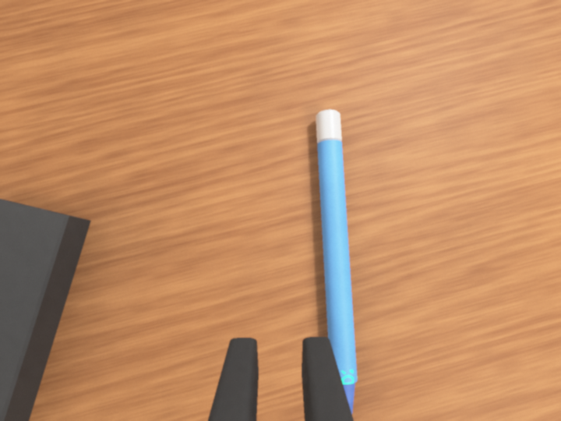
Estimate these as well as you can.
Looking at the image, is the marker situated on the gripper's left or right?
right

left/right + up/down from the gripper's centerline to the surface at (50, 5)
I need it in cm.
left by 11.4 and up by 8.2

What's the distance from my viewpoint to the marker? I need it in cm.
16.2

